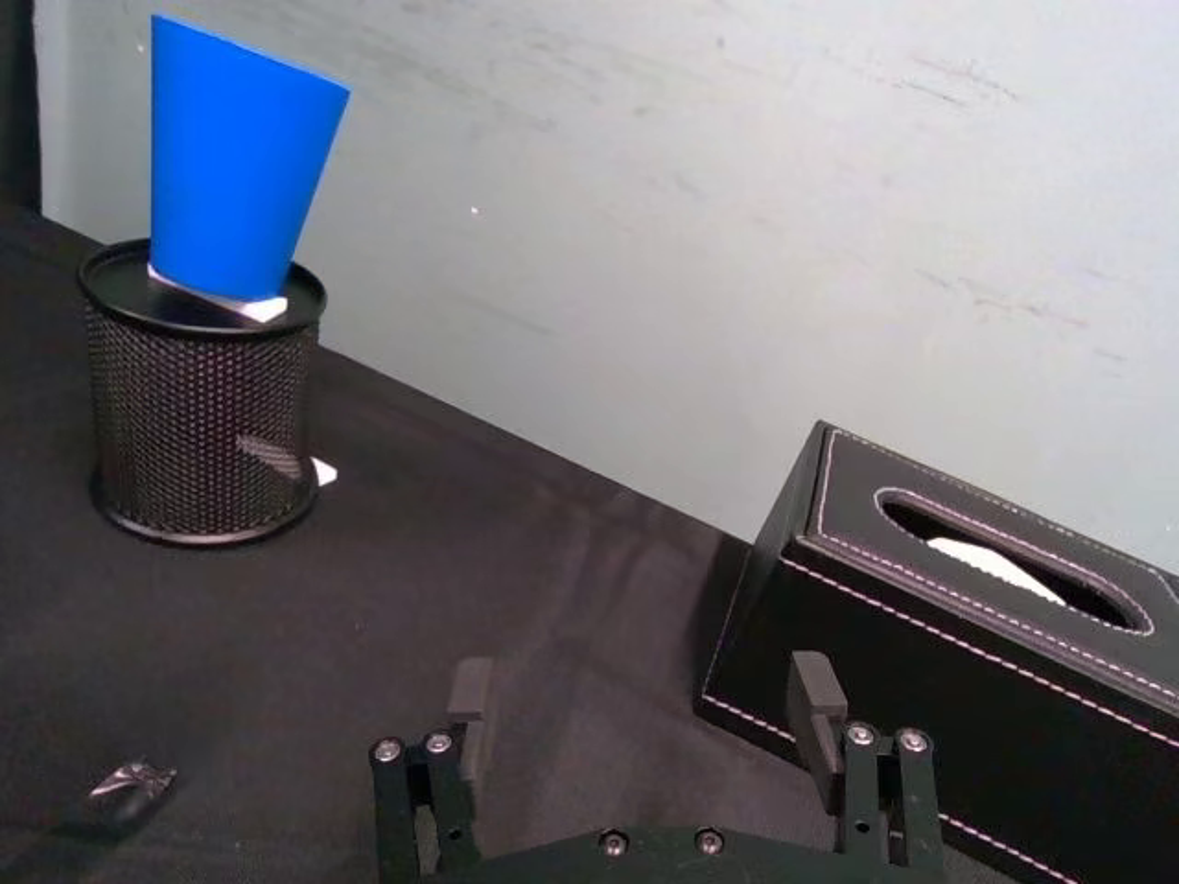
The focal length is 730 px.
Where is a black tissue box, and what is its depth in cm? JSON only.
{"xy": [957, 647], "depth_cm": 24.9}
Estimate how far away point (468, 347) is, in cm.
77.1
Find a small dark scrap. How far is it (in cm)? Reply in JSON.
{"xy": [128, 781], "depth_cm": 20.4}
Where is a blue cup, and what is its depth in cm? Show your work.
Pixel: (233, 162)
Endpoints: (179, 290), (253, 50)
Apparent size = sqrt((253 - 179)^2 + (290 - 50)^2) = 251 px
Actual size ≈ 8.4 cm
Distance = focal length * actual size / apparent size = 730 * 8.4 / 251 = 24.4 cm
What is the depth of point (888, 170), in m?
0.591
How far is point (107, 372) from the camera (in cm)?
25.4
